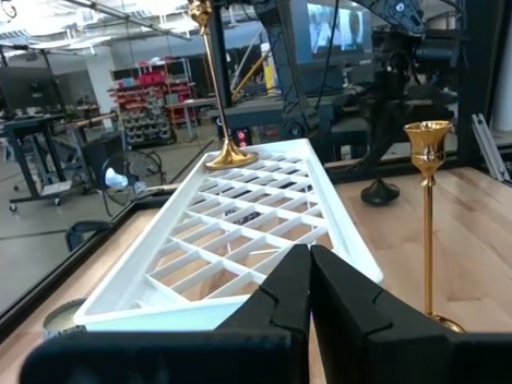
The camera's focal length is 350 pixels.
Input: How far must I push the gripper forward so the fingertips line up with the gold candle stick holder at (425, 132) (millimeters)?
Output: 114mm from the fingertips.
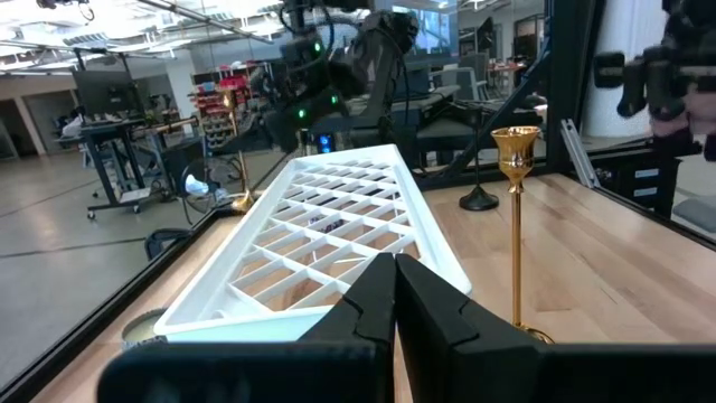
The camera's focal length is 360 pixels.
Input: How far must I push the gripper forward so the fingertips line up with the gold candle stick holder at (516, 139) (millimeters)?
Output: 150mm from the fingertips.
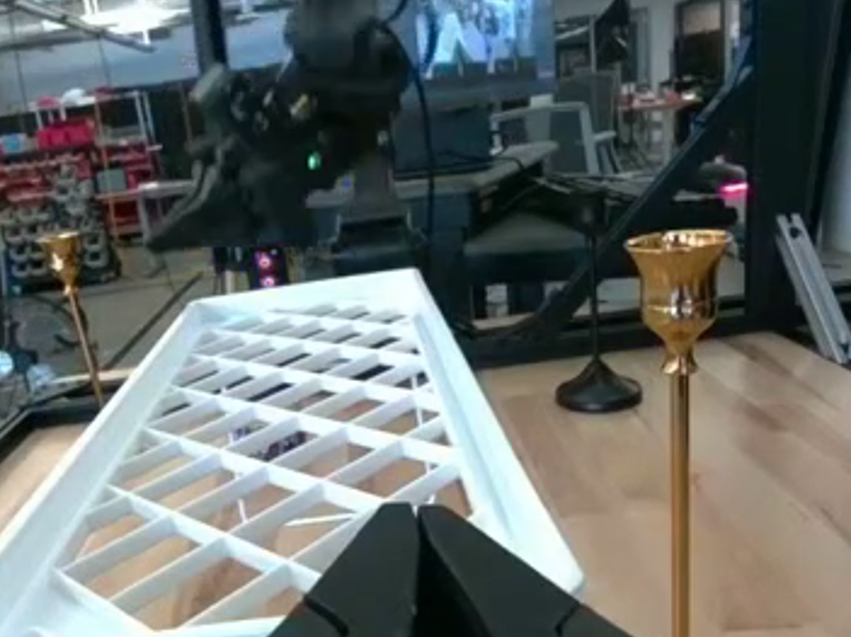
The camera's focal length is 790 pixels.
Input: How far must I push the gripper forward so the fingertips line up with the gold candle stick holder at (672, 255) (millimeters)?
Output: 153mm from the fingertips.
